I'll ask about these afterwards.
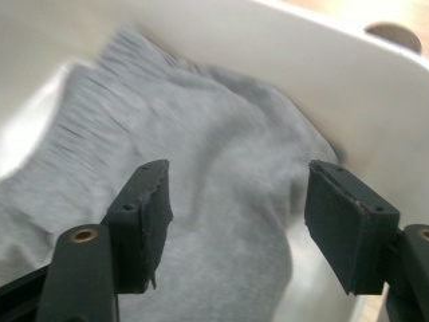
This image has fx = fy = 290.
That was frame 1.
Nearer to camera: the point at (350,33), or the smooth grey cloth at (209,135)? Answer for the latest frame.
That's the point at (350,33).
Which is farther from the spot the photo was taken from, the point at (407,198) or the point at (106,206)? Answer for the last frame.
That would be the point at (106,206).
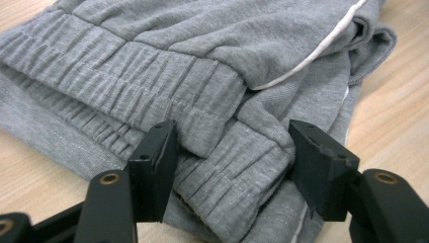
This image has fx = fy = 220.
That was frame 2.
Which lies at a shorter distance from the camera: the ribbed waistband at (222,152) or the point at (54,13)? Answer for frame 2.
The ribbed waistband at (222,152) is closest.
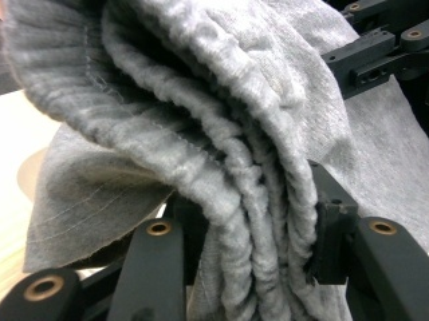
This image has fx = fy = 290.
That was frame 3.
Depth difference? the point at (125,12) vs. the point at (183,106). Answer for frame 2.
3.1 centimetres behind.
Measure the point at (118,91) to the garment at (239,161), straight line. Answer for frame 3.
Roughly 3.6 centimetres.
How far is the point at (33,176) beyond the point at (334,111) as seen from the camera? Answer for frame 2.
2.3 centimetres behind.
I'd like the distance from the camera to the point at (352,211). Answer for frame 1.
Looks like 7.2 centimetres.
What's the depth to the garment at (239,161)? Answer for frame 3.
I'd say 7.3 centimetres.
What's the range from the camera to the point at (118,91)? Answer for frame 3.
It's about 7.6 centimetres away.
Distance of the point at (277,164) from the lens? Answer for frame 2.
Looks like 7.9 centimetres.
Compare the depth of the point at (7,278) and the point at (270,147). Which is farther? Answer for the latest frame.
The point at (7,278), by depth.
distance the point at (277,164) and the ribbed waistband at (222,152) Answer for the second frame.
Close to 2.1 centimetres.
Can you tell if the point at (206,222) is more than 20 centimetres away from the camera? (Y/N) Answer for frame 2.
N
